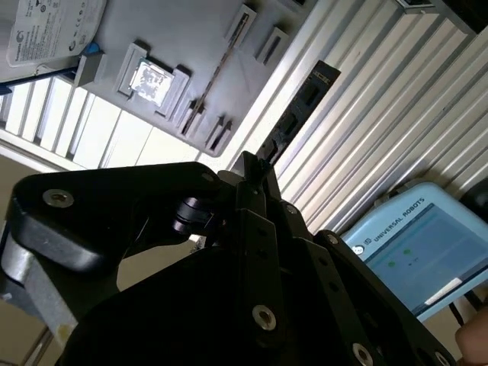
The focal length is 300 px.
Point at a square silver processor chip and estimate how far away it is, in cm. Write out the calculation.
Position in the image: (151, 81)
Edge pixels: (134, 73), (167, 90)
Apparent span = sqrt((167 - 134)**2 + (90 - 73)**2) = 37 px
Actual span ~ 3.6 cm
Distance = focal length * actual span / apparent span = 300 * 3.6 / 37 = 29.2 cm
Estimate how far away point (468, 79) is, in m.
0.329
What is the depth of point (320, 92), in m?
0.124
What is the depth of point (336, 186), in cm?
39.4
